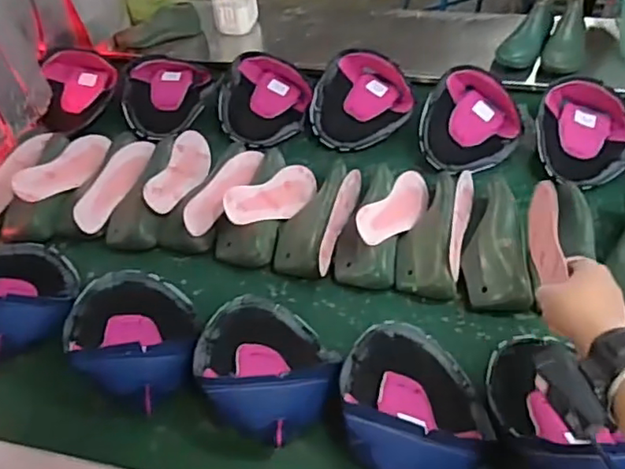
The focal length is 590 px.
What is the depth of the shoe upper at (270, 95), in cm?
103.9
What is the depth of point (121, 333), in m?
0.701
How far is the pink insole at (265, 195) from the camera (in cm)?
85.8
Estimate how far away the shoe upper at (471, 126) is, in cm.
95.3
